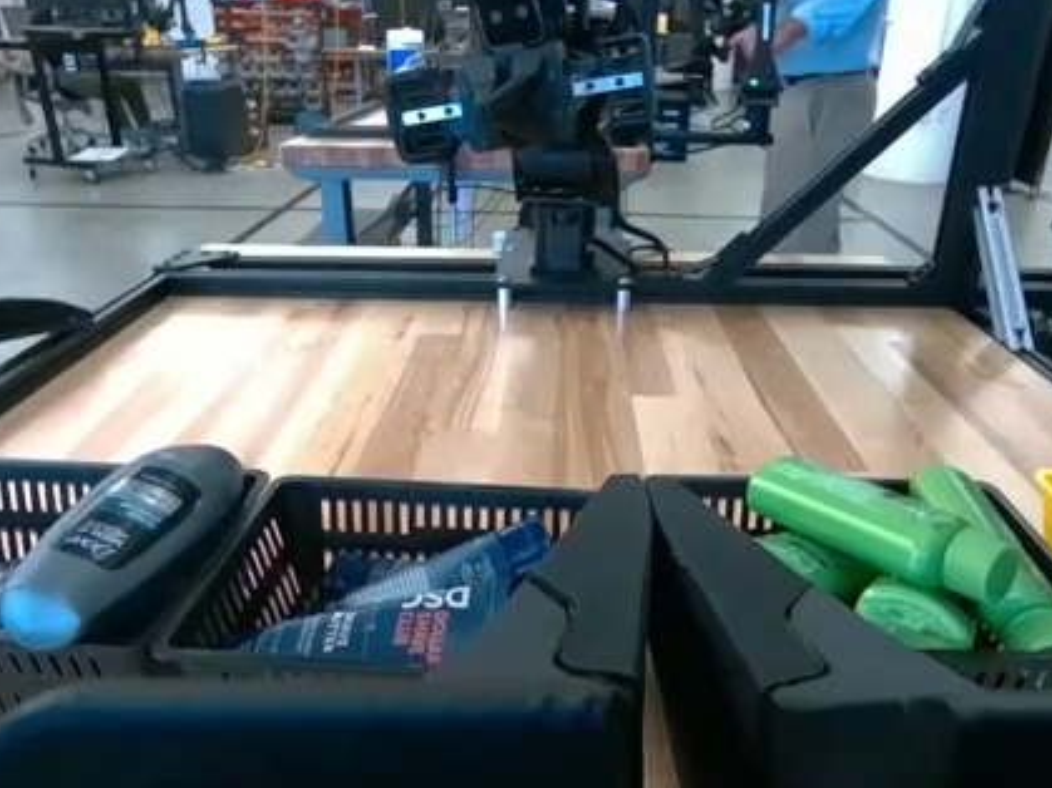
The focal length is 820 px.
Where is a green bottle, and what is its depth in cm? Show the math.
Position in the image: (859, 520)
Endpoints: (751, 477), (1010, 581)
Size in pixels = √((1010 − 751)² + (581 − 477)²) = 279 px
True size ≈ 10.0 cm
Distance from the camera = focal length × true size ÷ size in pixels = 820 × 10.0 ÷ 279 = 29.4 cm
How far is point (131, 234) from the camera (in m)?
4.069
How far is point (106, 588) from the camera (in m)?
0.265
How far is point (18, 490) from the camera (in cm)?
36.7
